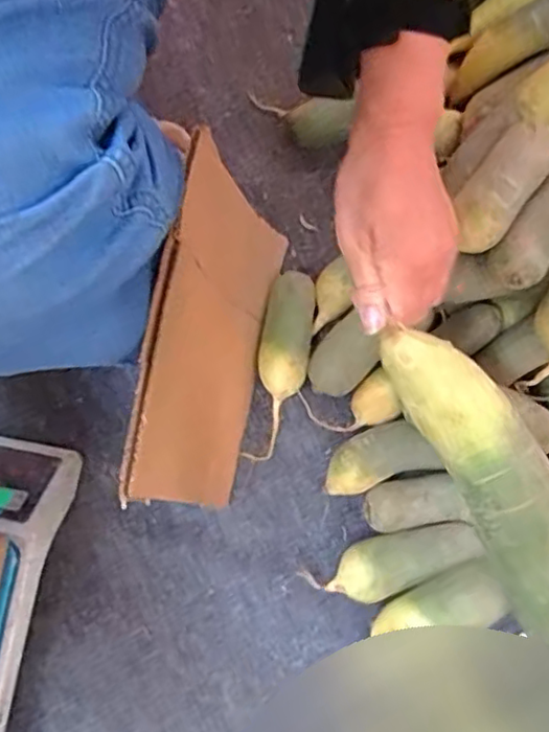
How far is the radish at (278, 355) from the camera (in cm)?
62.7
